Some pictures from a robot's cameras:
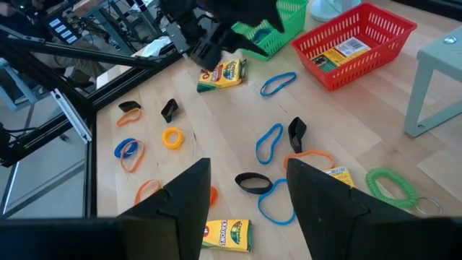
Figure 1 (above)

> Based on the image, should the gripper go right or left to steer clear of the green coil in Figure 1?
left
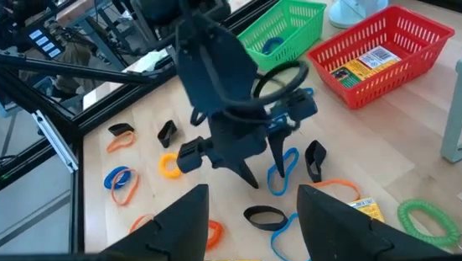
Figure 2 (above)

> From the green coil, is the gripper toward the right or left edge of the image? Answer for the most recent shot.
left
